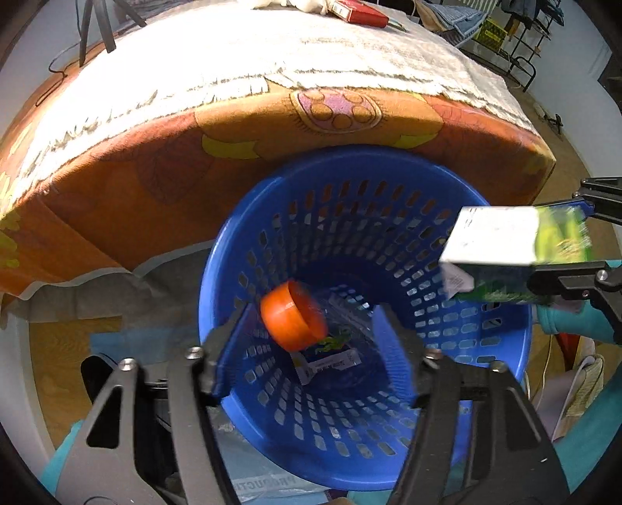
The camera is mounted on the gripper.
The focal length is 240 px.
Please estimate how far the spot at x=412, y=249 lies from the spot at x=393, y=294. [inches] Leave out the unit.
4.1
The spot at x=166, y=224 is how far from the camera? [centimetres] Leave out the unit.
18.0
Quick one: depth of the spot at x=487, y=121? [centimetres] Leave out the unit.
15.8
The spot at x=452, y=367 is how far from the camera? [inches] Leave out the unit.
2.6
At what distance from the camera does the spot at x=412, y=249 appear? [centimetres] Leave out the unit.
27.5
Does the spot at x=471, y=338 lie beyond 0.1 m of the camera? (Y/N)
Y
